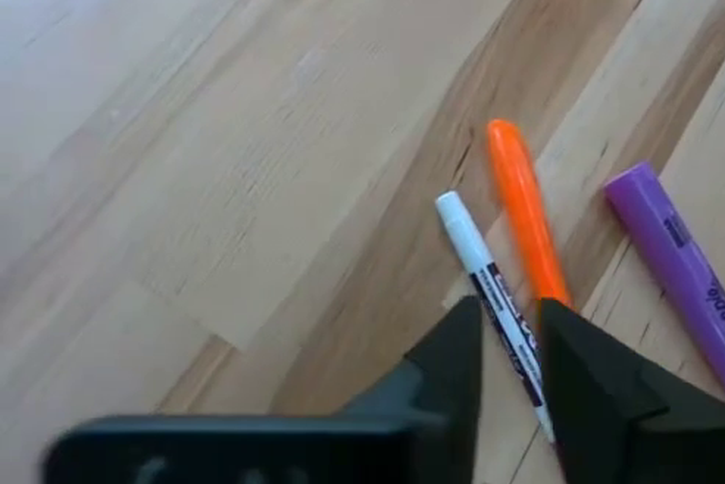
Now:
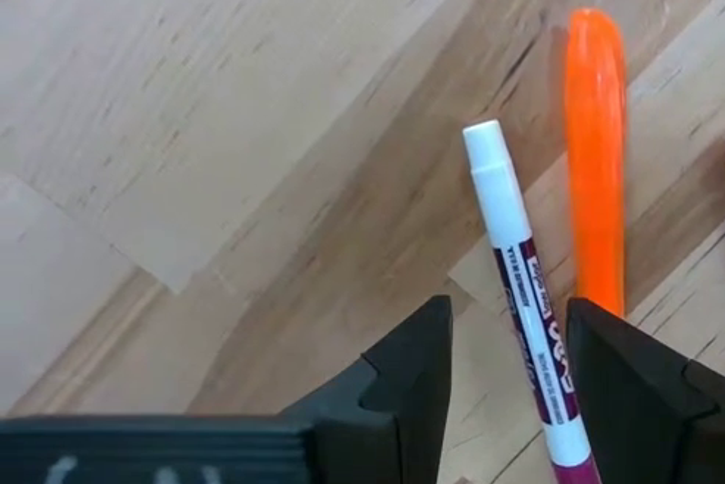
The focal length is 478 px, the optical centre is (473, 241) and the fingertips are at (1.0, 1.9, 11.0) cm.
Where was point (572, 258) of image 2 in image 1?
[526, 277]
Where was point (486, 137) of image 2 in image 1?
[450, 201]
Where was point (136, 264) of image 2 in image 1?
[212, 333]
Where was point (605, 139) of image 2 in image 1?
[527, 193]
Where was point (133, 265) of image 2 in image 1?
[210, 334]
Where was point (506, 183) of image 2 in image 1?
[469, 227]
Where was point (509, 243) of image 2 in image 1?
[479, 266]
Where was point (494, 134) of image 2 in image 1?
[455, 198]
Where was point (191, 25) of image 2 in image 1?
[255, 165]
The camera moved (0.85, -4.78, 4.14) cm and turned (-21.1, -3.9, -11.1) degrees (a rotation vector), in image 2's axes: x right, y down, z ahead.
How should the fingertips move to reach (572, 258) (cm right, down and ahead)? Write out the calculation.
Same point in image 1: (526, 277)
Lens distortion: small
With the camera's turn undone = (526, 277) rotated by (21.1, 3.9, 11.1) degrees = (571, 111)
Parallax in y = 111 - 258 = -147 px
Pixels from centre = 111 - 241 = -130 px
Depth = (focal length × move down - pixels from centre × move ahead) / parallax = (478 × (-4.78) - (-130) × 4.14) / (-147) = (-2284.84 - (-538.2)) / (-147) = -1746.64 / (-147) = 11.9 cm
Right of the camera = (x - centre x) × depth / focal length = (572 - 473) × 11.9 / 478 = 2.5 cm
Down from the camera = (y - centre y) × depth / focal length = (258 - 241) × 11.9 / 478 = 0.4 cm
From the fingertips = (right, down, depth) - fingertips = (2.5, 0.4, 11.9) - (1.0, 1.9, 11.0) = (1.5, -1.5, 0.9) cm
Would the fingertips close on that exact spot? maybe
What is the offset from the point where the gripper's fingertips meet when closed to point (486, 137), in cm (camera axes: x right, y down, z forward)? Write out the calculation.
Same point in image 1: (450, 201)
Lens distortion: small
With the camera's turn undone = (450, 201) rotated by (21.1, 3.9, 11.1) degrees = (509, 9)
Parallax in y = 9 - 137 = -128 px
Pixels from centre = 9 - 241 = -232 px
Depth = (focal length × move down - pixels from centre × move ahead) / parallax = (478 × (-4.78) - (-232) × 4.14) / (-128) = (-2284.84 - (-960.48)) / (-128) = -1324.36 / (-128) = 10.3 cm
Right of the camera = (x - centre x) × depth / focal length = (486 - 473) × 10.3 / 478 = 0.3 cm
Down from the camera = (y - centre y) × depth / focal length = (137 - 241) × 10.3 / 478 = -2.2 cm
From the fingertips = (right, down, depth) - fingertips = (0.3, -2.2, 10.3) - (1.0, 1.9, 11.0) = (-0.7, -4.1, -0.7) cm
Would the fingertips close on that exact spot? no
